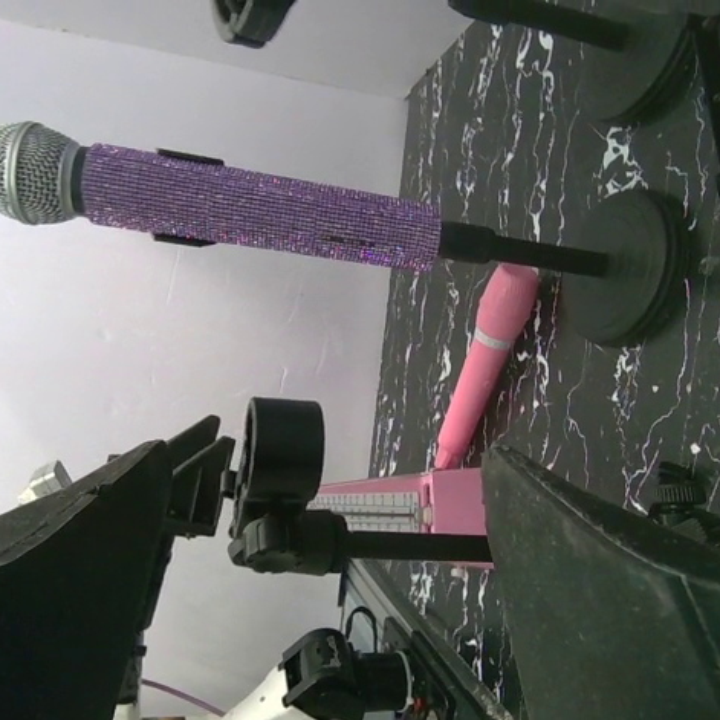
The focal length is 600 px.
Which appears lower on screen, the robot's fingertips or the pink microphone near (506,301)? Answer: In the frame, the robot's fingertips appear lower than the pink microphone near (506,301).
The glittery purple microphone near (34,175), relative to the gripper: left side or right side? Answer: Left, judging by the image.
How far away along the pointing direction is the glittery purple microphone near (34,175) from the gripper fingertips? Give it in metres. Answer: 0.176 m ahead.
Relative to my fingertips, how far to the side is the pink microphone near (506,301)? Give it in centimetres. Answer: It comes to 15.2 cm right.
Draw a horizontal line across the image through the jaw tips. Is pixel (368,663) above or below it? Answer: In the image, pixel (368,663) is below the jaw tips.
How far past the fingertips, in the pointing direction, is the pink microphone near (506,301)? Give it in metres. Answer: I'd say 0.296 m.
